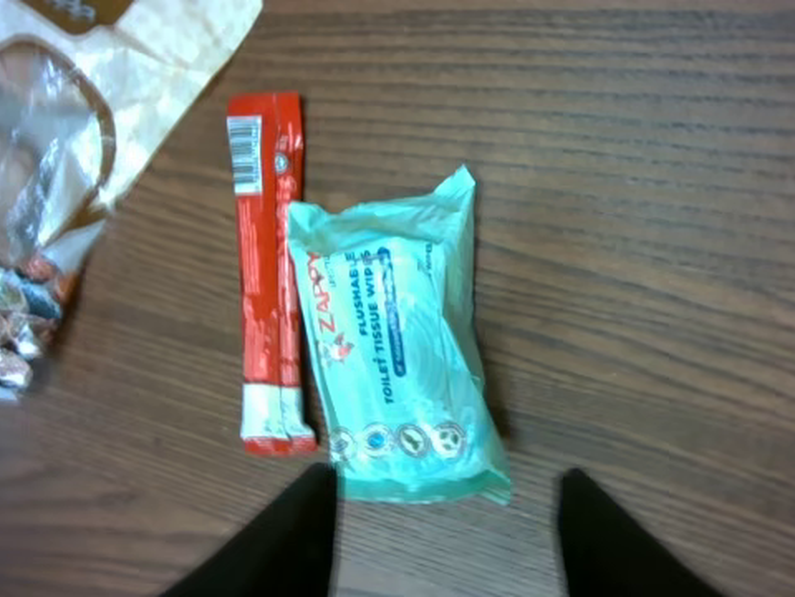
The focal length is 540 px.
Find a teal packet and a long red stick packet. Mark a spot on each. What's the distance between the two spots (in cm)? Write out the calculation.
Teal packet: at (381, 256), depth ≈ 20.0 cm
Long red stick packet: at (264, 123), depth ≈ 22.5 cm
Offset across the image ≈ 7.8 cm
Depth offset = 22.5 - 20.0 = 2.5 cm
Distance = √(offset across the image² + depth offset²) = √(7.8² + 2.5²) = 8.2 cm
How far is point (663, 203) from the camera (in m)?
0.208
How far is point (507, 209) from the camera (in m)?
0.219
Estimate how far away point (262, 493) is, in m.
0.251
